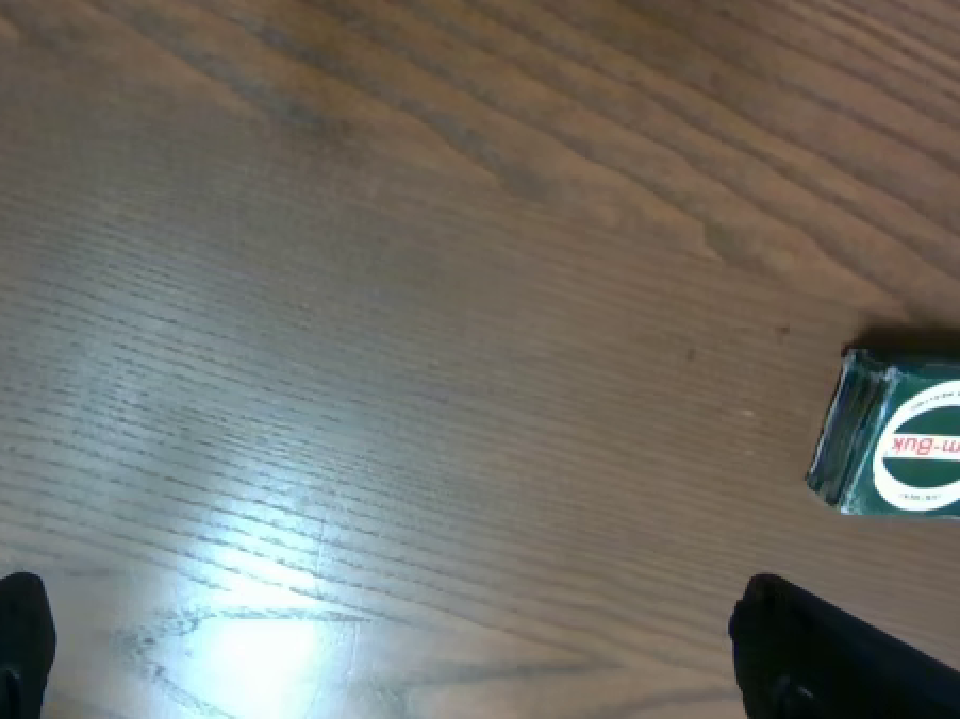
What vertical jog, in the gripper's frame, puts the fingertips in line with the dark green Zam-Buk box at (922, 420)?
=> Move the gripper 2.3 inches down.
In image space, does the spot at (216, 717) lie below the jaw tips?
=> Yes.
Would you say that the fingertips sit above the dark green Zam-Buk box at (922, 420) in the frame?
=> No.
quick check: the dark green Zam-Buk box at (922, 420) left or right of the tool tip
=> It's right for the dark green Zam-Buk box.
